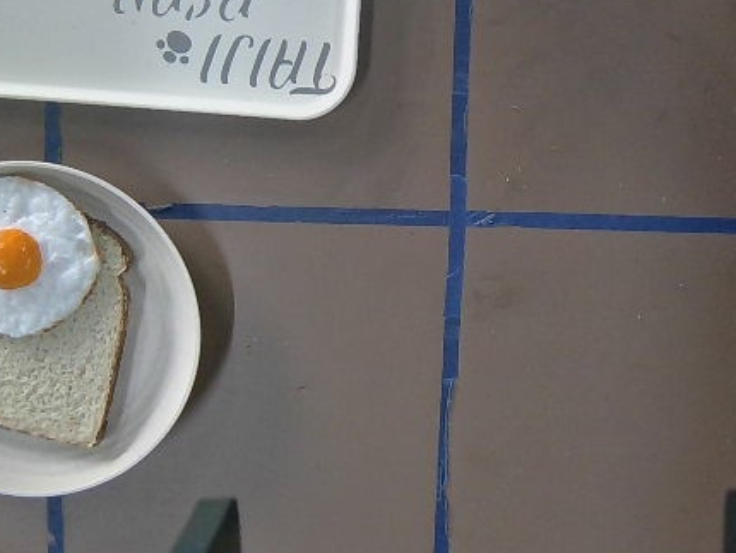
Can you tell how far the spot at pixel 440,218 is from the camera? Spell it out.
forty-nine centimetres

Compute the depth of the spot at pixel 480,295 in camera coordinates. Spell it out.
forty-nine centimetres

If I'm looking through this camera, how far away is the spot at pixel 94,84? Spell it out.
forty-eight centimetres

